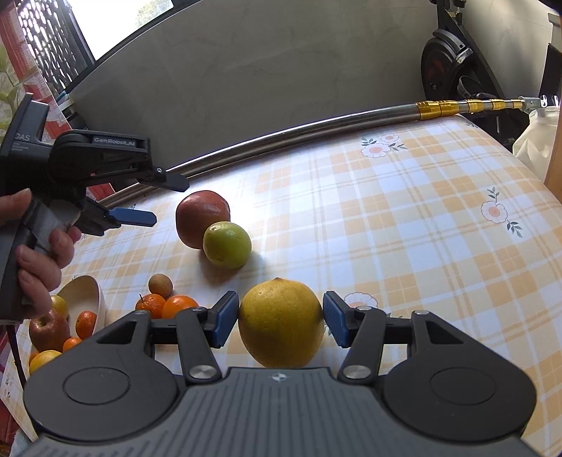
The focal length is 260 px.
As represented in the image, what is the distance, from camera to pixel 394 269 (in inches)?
7.78

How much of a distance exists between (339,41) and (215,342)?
1.385m

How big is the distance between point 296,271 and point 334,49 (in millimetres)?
1271

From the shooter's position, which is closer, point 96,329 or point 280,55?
point 96,329

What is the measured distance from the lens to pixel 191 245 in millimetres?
273

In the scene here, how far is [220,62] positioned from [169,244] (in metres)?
1.200

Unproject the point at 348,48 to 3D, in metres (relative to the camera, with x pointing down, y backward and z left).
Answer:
(-0.913, -1.034, -0.348)

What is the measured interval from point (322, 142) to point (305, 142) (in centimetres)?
3.2

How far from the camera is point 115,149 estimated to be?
0.161m

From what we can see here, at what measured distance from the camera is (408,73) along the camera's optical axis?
106.8 cm

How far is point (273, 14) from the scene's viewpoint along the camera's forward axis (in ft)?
3.068

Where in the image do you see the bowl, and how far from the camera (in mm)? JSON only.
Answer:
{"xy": [92, 299], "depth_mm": 294}

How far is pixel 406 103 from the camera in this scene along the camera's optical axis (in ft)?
3.885

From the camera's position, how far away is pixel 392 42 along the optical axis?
0.965m

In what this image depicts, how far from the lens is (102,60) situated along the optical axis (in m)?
1.098

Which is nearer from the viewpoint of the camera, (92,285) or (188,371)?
(188,371)

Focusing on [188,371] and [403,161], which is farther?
[403,161]

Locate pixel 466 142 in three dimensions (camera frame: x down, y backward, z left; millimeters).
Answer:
(-121, -271, -252)
